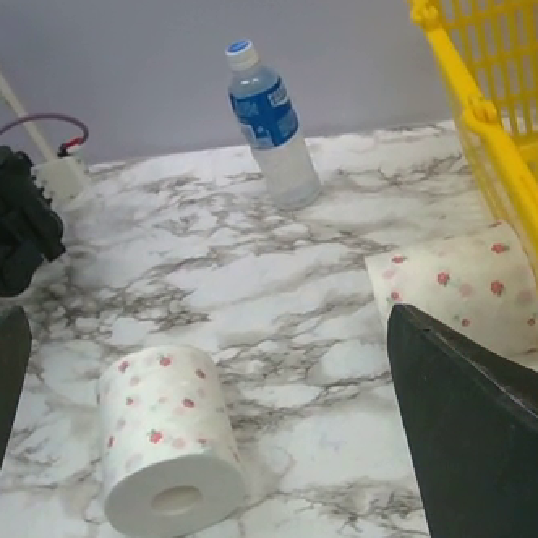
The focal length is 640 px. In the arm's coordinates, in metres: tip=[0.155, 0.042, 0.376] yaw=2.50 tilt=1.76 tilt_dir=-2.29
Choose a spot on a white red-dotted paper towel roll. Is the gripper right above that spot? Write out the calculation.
White red-dotted paper towel roll: pixel (172, 475)
Going straight down, the gripper lands: below the image
Gap right in the image ≈ -0.142 m
Gap up in the image ≈ 0.153 m
Image right, in the arm's axes = (cos(yaw), sin(yaw)) = (cos(2.50), sin(2.50)) = (-0.801, 0.598)
Image up, in the arm's axes = (-sin(yaw), cos(yaw)) = (-0.598, -0.801)
Move = gap right × image right + gap up × image up = -0.142 × (-0.801, 0.598) + 0.153 × (-0.598, -0.801) = (0.022, -0.207) m
Target = tip + move = (0.155, 0.042) + (0.022, -0.207) = (0.177, -0.165) m
Distance to move = √(0.022² + (-0.207)²) = 0.208 m
Lined up (within 0.02 m)? 0.208 ≥ 0.02, so no
